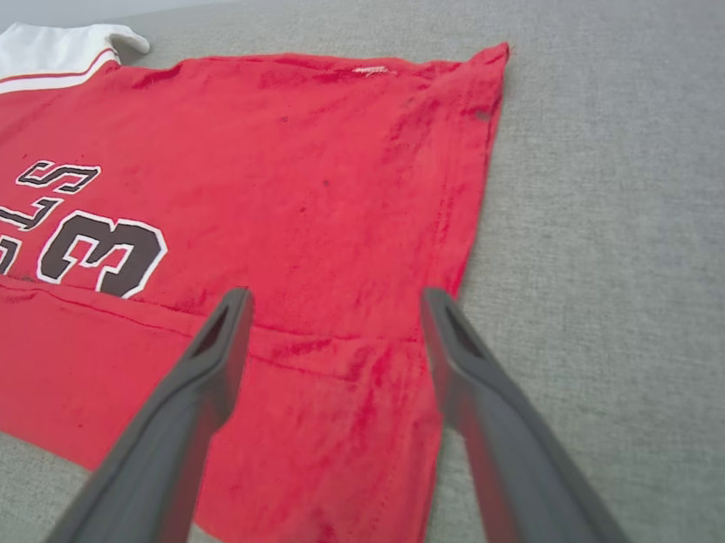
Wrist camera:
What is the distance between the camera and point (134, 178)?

0.242 metres

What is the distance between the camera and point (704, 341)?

0.157 metres

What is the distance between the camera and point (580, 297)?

0.170 metres

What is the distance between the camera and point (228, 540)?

0.146 metres

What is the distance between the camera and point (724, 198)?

0.184 metres

